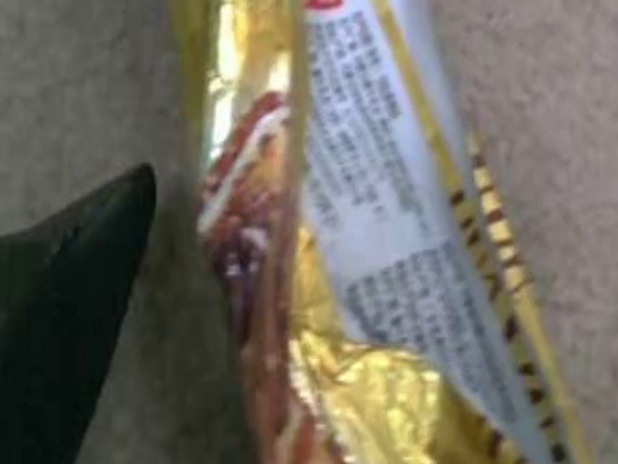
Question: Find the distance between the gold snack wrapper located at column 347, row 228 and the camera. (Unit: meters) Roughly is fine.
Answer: ~0.13 m

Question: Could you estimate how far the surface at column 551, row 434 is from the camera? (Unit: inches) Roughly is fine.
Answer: ~5 in

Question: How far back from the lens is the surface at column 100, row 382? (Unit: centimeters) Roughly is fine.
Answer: ~10 cm

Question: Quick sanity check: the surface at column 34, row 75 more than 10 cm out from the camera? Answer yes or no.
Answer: yes

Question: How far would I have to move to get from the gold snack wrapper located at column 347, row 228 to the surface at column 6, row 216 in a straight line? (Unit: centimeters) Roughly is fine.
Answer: ~6 cm

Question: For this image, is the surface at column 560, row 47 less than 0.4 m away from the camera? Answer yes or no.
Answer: yes

